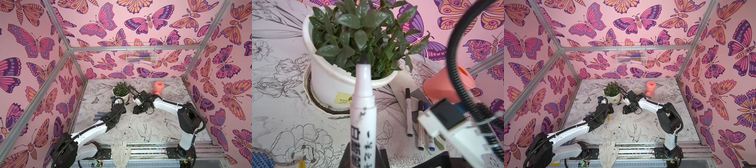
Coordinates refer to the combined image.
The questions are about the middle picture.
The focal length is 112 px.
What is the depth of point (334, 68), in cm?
13.7
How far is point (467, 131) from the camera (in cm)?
13.6
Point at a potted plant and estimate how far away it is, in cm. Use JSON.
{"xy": [328, 84], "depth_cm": 17.9}
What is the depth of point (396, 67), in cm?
16.6
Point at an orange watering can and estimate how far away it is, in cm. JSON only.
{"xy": [446, 84], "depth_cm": 37.1}
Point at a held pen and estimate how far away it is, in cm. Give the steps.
Location: (363, 107)
Edges: (350, 122), (376, 122)
Apparent size = 376 - 350 = 26 px
Physical size: about 1.2 cm
Depth = focal length * physical size / apparent size = 112 * 1.2 / 26 = 5.2 cm
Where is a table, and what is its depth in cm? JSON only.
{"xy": [259, 108], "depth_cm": 20.8}
